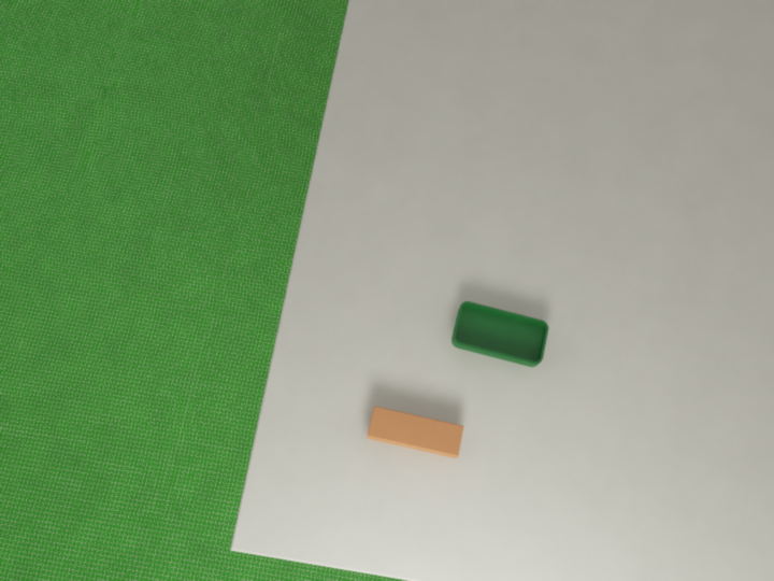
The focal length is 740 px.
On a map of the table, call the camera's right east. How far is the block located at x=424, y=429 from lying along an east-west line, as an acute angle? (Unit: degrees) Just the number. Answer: 12
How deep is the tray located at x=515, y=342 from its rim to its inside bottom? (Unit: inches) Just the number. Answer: 0.5
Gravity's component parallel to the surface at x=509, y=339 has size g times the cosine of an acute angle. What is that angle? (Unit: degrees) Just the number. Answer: 90
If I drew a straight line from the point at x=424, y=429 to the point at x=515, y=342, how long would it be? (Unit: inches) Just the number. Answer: 6.3
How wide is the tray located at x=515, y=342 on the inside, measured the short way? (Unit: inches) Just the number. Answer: 2.0
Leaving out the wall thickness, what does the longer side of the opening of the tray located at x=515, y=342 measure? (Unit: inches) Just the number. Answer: 4.2
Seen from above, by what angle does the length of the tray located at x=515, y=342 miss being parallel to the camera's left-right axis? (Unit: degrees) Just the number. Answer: 14
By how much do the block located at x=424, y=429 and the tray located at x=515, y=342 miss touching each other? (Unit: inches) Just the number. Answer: 3.7
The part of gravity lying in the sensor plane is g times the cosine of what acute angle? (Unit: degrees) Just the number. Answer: 71
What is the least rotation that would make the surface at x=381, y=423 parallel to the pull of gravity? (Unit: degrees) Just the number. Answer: 90
